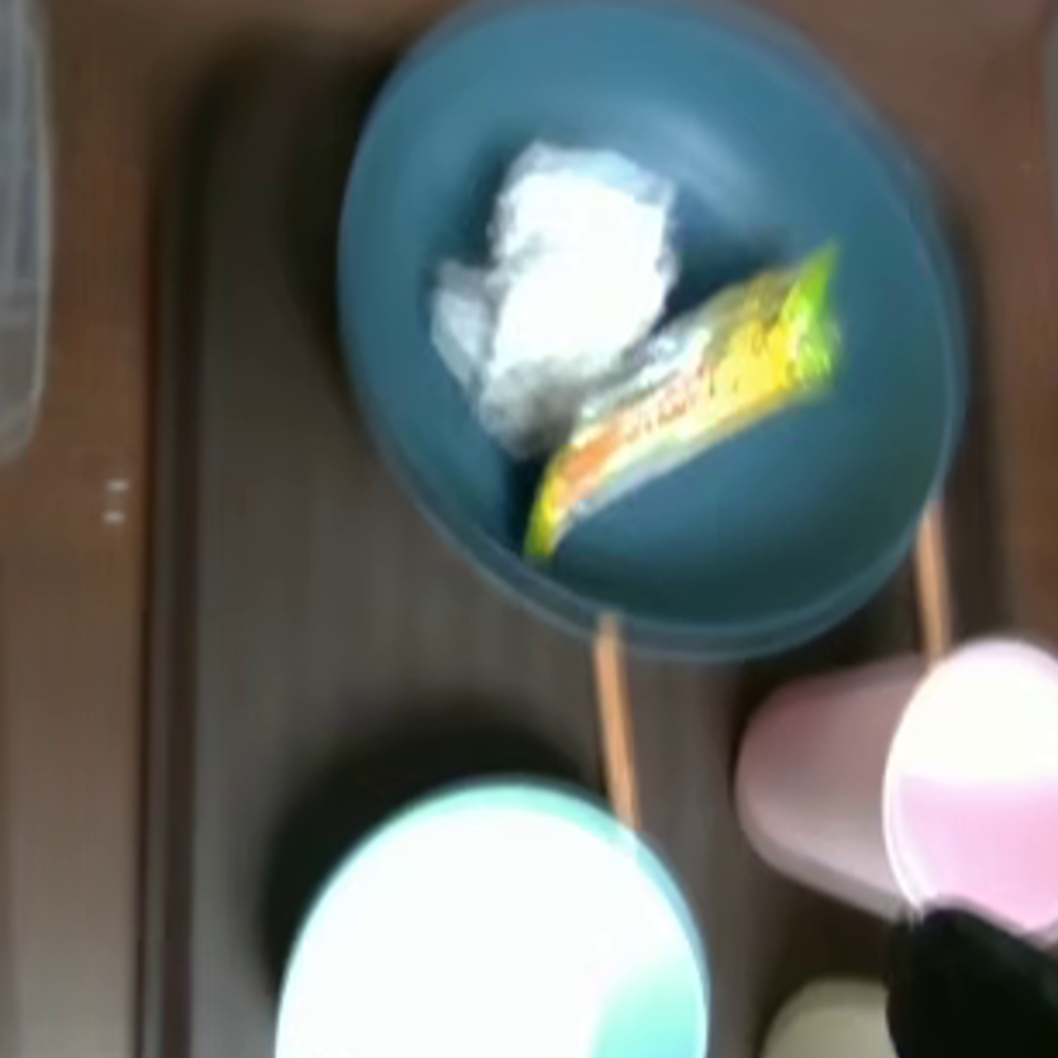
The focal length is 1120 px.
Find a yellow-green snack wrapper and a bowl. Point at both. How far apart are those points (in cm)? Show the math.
Yellow-green snack wrapper: at (746, 356), depth ≈ 35.7 cm
Bowl: at (622, 63), depth ≈ 35.0 cm
Gap in the image plane ≈ 10.0 cm
Depth gap = 35.7 − 35.0 = 0.7 cm
Total distance = √(gap in the image plane² + depth gap²) = √(10.0² + 0.7²) = 10.0 cm
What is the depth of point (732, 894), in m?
0.36
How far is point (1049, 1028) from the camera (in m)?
0.07
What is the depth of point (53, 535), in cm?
31.8
